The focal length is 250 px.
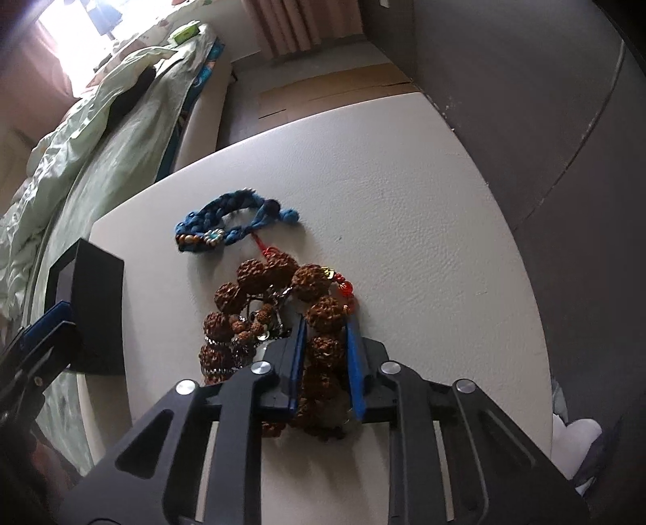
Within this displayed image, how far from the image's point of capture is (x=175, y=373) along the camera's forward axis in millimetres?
143

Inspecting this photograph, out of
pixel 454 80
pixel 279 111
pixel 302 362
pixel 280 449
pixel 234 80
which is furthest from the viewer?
pixel 234 80

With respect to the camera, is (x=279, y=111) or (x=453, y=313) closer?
(x=453, y=313)

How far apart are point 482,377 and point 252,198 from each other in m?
0.182

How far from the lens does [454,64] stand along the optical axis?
49.2 centimetres

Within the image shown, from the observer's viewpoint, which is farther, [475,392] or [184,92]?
[184,92]

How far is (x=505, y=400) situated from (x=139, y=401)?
26.3cm

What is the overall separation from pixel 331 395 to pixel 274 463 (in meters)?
0.069

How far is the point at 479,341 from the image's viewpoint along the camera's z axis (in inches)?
4.29

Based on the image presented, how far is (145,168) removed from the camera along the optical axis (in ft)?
1.286

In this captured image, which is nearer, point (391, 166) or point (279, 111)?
point (391, 166)

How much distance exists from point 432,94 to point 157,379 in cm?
105.8

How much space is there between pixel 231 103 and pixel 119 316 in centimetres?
127.6

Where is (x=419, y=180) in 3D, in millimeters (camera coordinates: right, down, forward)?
(63, -52, 150)

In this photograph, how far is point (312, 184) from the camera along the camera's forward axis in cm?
16.9

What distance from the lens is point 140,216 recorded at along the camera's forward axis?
8.34 inches

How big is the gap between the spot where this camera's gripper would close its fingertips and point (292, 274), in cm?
3.4

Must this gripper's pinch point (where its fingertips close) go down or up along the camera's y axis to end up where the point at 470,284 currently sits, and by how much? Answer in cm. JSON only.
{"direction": "up", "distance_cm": 2.2}

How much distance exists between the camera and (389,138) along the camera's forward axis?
0.551ft

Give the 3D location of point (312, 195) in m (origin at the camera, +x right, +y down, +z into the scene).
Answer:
(-0.008, -0.043, 0.166)

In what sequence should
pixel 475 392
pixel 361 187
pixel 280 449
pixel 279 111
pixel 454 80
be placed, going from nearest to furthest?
pixel 475 392
pixel 280 449
pixel 361 187
pixel 454 80
pixel 279 111

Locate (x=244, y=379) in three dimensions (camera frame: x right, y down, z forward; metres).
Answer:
(-0.026, 0.039, 0.071)

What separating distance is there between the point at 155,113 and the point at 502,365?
0.737 meters

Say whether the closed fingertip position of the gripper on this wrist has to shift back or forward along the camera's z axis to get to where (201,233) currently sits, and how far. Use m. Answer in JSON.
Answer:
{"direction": "forward", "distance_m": 0.025}

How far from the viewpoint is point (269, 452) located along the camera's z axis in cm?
11.2

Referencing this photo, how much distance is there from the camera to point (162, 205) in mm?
207

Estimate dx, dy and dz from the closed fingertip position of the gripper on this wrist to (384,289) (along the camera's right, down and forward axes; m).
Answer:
(0.032, -0.020, 0.004)
